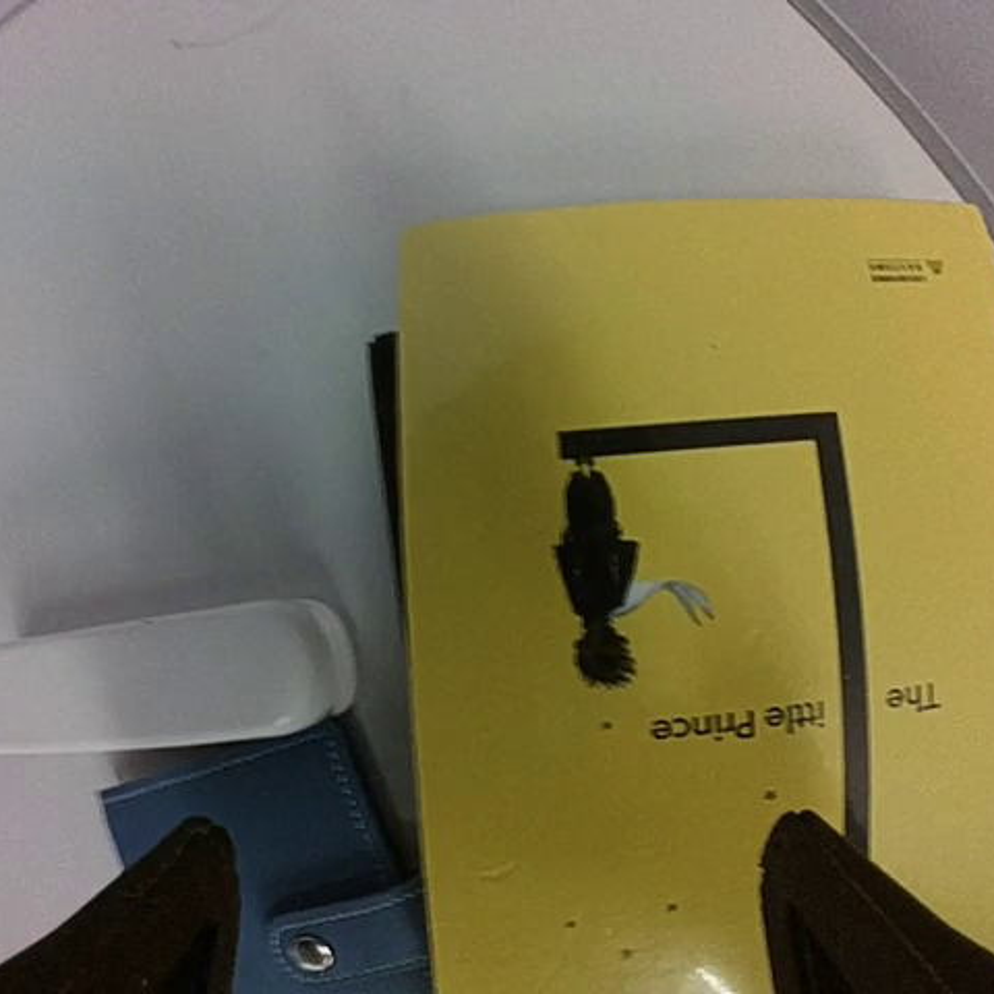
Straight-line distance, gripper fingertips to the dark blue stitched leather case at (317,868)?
80 millimetres

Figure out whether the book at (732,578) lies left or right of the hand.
right

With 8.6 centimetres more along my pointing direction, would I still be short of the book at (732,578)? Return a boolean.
false

